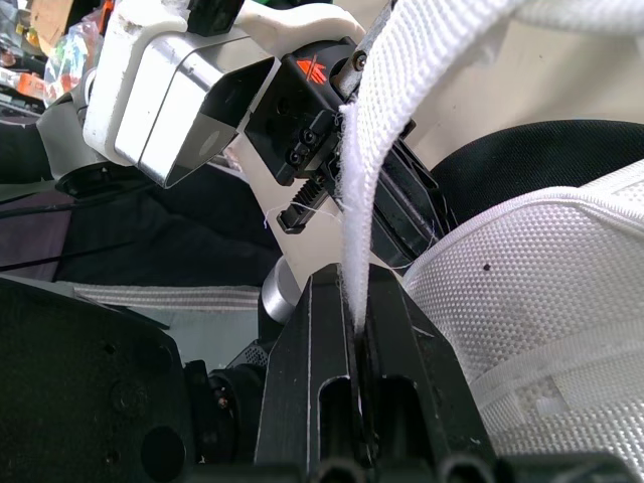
Range to the white strap @ 403,120? Reply in plain English.
6.6 cm.
Find the depth of the spot at 168,62. Reply in plain English.
It's about 10.3 cm away.
Based on this photo, what's the distance between the spot at 468,420 and the white strap @ 403,120? Reply in plain English.
It comes to 4.8 cm.
Quick one: depth of the spot at 25,192? Reply in plain English.
It's 28.1 cm away.
The spot at 25,192 to the spot at 168,62, how far? Reply in plain English.
That's roughly 25.0 cm.
Checking: how far is the spot at 105,136 from my camera right now? Reply in plain English.
Estimated at 11.6 cm.
Distance of the spot at 83,383 from the lens? Reply in plain English.
Estimated at 22.1 cm.
For this image, determine the depth of the spot at 468,420. Reply in plain English.
Close to 5.7 cm.
